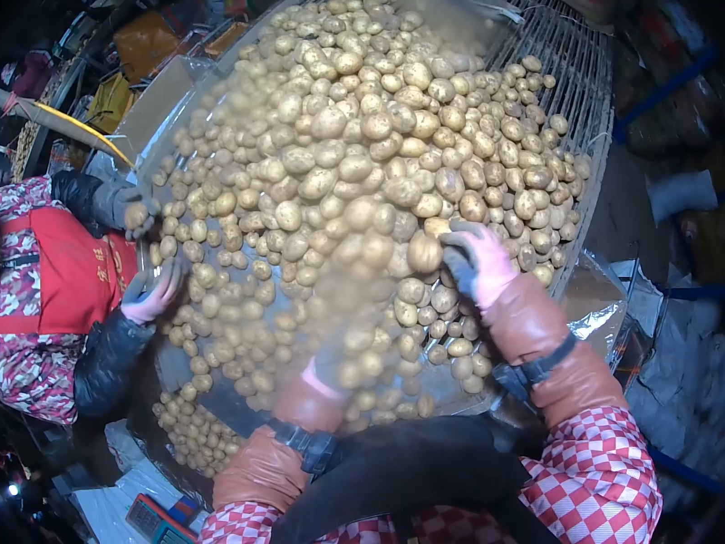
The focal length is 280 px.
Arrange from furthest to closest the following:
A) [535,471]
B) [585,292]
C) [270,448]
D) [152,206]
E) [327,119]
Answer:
1. [585,292]
2. [152,206]
3. [327,119]
4. [270,448]
5. [535,471]

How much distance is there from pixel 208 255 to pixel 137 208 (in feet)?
0.666

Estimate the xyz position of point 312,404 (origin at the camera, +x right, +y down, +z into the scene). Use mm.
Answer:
(-75, 201, 384)

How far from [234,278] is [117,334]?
0.939 ft

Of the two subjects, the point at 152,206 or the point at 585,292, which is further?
the point at 585,292

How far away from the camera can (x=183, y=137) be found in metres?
0.537

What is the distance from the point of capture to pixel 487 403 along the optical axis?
19.11 inches

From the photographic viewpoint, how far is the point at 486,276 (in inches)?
13.67

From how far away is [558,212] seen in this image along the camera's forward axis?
451mm

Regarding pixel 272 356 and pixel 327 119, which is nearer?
pixel 327 119

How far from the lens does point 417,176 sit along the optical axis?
437 mm

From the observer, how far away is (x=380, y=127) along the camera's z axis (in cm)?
37.1

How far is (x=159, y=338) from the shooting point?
21.28 inches

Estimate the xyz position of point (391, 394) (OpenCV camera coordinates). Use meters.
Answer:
(0.060, 0.245, 0.519)

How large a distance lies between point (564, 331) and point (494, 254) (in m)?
0.148

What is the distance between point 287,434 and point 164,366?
1.464ft

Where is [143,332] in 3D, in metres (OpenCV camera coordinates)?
(-0.405, 0.113, 0.388)

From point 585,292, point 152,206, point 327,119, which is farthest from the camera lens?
point 585,292

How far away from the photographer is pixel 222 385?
55.9cm

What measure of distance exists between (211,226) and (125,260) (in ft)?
0.850

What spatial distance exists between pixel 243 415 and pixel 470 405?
0.510 meters

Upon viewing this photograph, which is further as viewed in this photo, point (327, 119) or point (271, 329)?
point (271, 329)

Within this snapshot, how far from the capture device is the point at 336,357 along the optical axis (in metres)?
0.396
